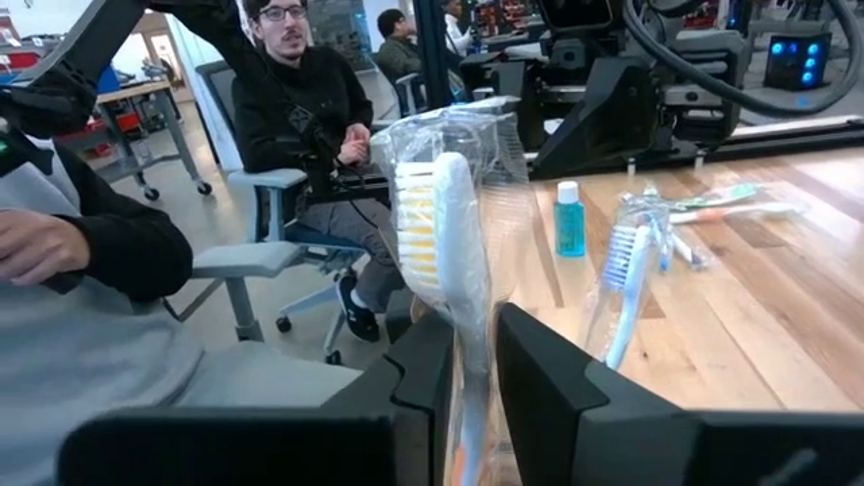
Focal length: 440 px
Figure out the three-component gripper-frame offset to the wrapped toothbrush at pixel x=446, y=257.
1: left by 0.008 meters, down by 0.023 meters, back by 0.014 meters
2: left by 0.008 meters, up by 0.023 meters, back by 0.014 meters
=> 2: left by 0.008 meters, up by 0.023 meters, back by 0.014 meters
